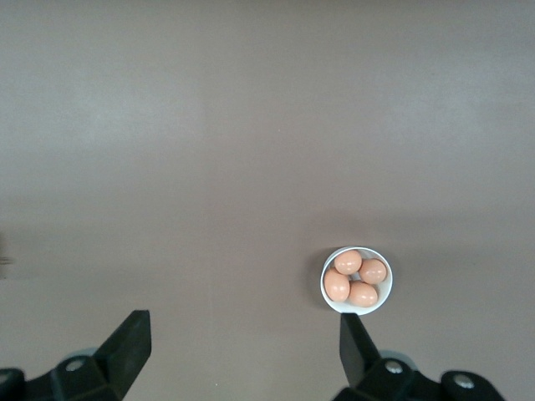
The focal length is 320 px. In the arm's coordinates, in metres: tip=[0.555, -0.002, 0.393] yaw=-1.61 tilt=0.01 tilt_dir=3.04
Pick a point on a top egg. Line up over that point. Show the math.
Top egg: at (348, 262)
Spot straight below the gripper: (261, 207)
Error right in the image ≈ 0.139 m
Error up in the image ≈ -0.087 m
Image right, in the arm's axes = (cos(yaw), sin(yaw)) = (cos(-1.61), sin(-1.61)) = (-0.039, -0.999)
Image up, in the arm's axes = (-sin(yaw), cos(yaw)) = (0.999, -0.039)
Move = error right * image right + error up * image up = 0.139 * (-0.039, -0.999) + (-0.087) * (0.999, -0.039) = (-0.092, -0.135) m
Goal = tip + move = (0.555, -0.002) + (-0.092, -0.135) = (0.463, -0.137) m
Length of the move = sqrt((-0.092)^2 + (-0.135)^2) = 0.163 m
Lined up before moving (within 0.02 m)? 0.163 >= 0.02, so no
